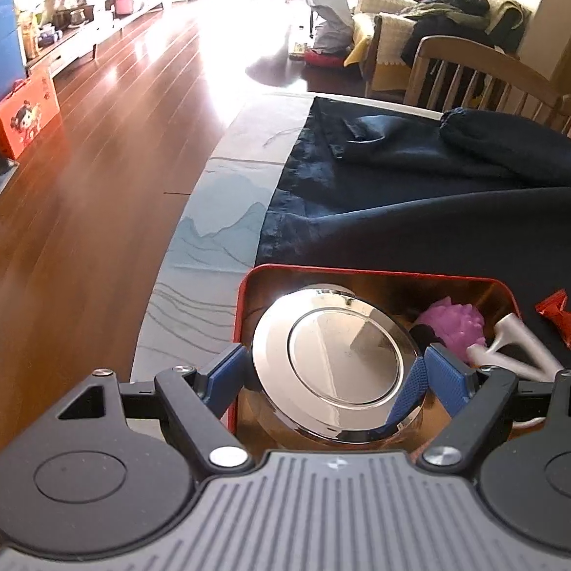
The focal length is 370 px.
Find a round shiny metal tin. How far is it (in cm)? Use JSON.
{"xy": [333, 360], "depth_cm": 14.0}
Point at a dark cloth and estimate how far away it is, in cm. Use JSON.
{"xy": [493, 195], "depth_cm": 33.2}
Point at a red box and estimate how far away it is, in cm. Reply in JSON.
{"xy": [40, 105], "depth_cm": 136.9}
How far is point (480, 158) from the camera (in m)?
0.438
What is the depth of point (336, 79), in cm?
214.7
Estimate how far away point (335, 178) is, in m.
0.374
